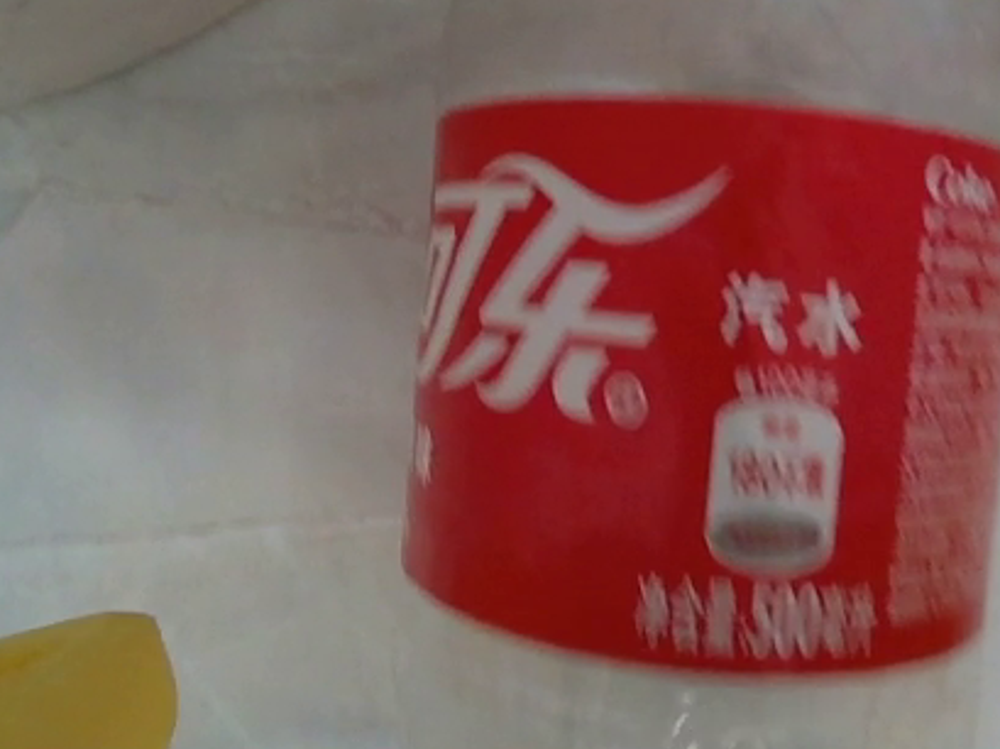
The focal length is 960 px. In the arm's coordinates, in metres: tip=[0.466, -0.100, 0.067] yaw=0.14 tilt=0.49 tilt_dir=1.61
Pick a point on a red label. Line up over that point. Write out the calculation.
Red label: pixel (712, 419)
Spot straight below the gripper: (644, 663)
Error right in the image ≈ 0.004 m
Error up in the image ≈ 0.025 m
Image right, in the arm's axes = (cos(yaw), sin(yaw)) = (cos(0.14), sin(0.14)) = (0.990, 0.140)
Image up, in the arm's axes = (-sin(yaw), cos(yaw)) = (-0.140, 0.990)
Move = error right × image right + error up × image up = 0.004 × (0.990, 0.140) + 0.025 × (-0.140, 0.990) = (0.000, 0.025) m
Goal = tip + move = (0.466, -0.100) + (0.000, 0.025) = (0.466, -0.075) m
Length of the move = √(0.000² + 0.025²) = 0.025 m
Lined up already (within 0.02 m)? 0.025 ≥ 0.02, so no
